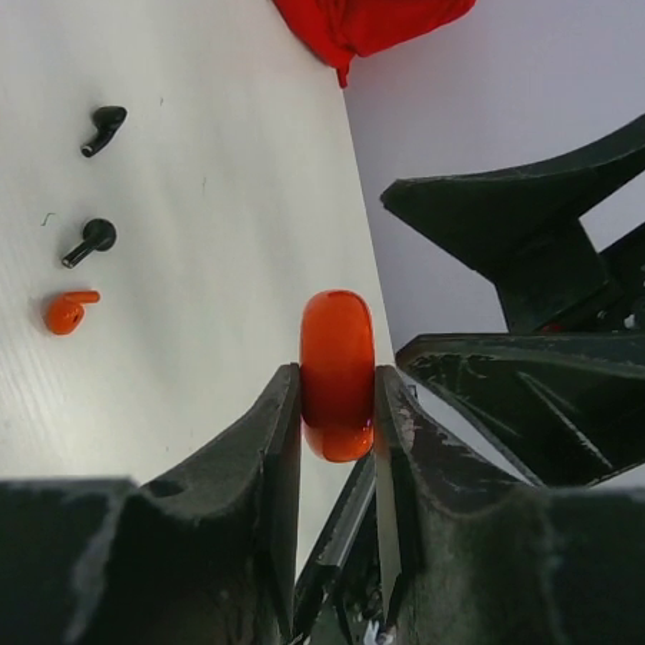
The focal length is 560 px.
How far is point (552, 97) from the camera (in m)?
0.678
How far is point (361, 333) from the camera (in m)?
0.148
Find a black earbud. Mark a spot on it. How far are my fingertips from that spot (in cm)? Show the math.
Where the fingertips would meet: at (337, 374), depth ≈ 14.9 cm
Black earbud: at (106, 117), depth ≈ 27.9 cm
Ahead = object depth − fingertip depth = 27.9 − 14.9 = 13.0 cm
Right of the fingertips ≈ -11.8 cm
Down from the fingertips ≈ -11.2 cm
Straight-line distance = √(ahead² + right² + down²) = √(13.0² + (-11.8)² + (-11.2)²) = 20.8 cm
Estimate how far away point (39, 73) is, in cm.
25.2
